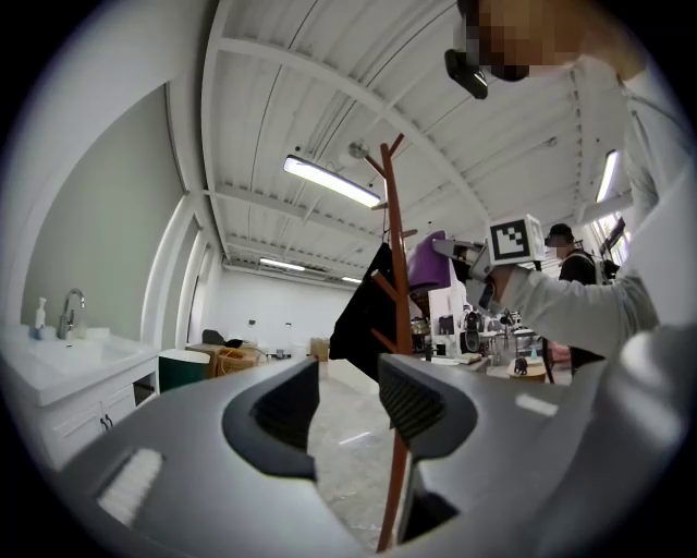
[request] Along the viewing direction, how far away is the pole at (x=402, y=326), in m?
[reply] 0.330
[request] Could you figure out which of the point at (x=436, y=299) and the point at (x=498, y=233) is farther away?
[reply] point at (x=436, y=299)
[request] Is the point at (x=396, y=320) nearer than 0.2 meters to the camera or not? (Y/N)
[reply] N
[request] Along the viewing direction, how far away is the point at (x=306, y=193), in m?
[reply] 2.183
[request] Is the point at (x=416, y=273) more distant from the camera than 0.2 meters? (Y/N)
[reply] Y
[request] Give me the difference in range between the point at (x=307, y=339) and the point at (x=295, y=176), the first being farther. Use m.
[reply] 2.624
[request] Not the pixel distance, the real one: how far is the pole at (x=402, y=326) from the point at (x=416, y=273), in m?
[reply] 0.117
